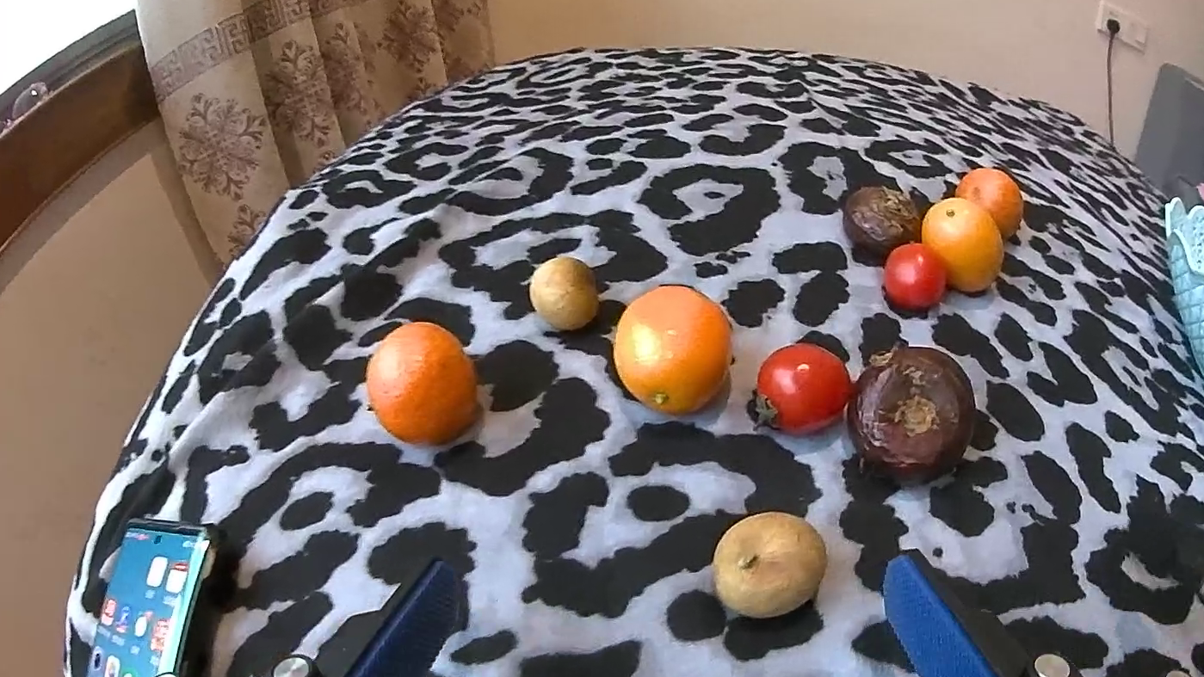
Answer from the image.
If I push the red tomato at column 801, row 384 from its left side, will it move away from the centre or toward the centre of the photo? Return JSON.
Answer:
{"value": "away from the centre"}
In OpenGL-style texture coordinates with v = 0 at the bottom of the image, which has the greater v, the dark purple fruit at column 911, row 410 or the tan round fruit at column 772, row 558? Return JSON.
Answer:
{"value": "the dark purple fruit"}
